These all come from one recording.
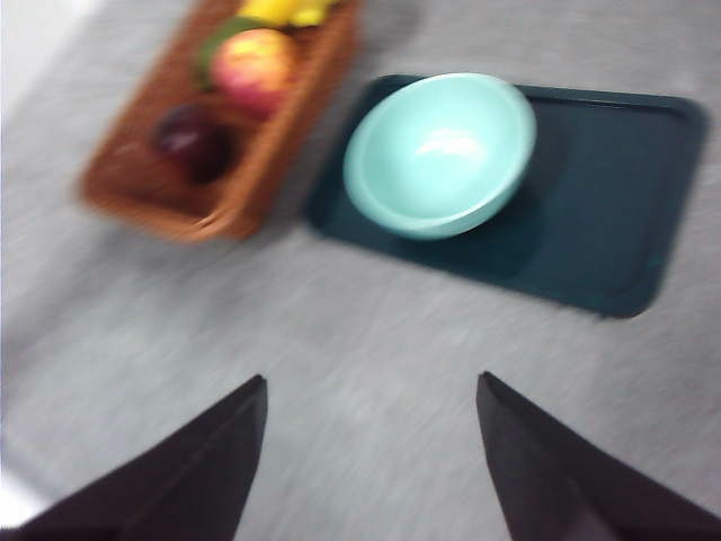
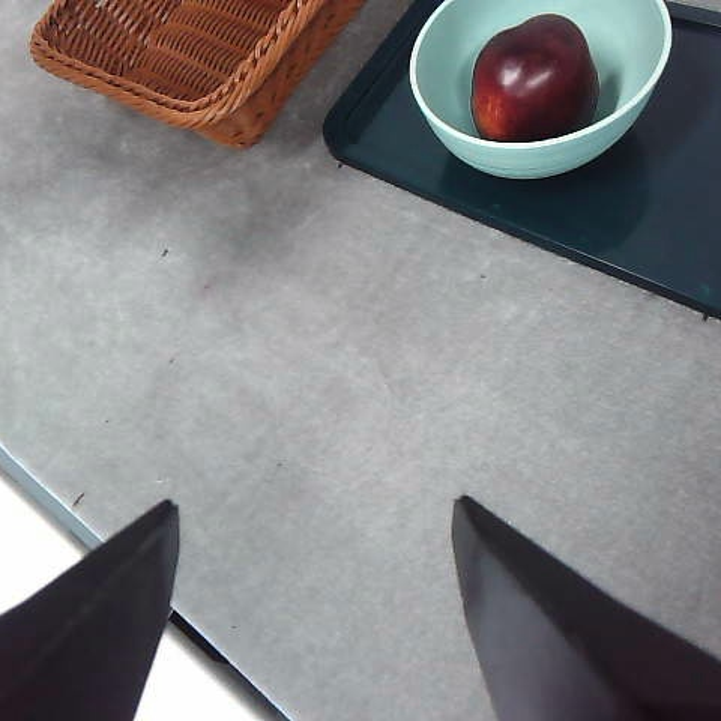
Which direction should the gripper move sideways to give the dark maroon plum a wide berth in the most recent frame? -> left
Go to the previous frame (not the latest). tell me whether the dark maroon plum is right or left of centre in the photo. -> left
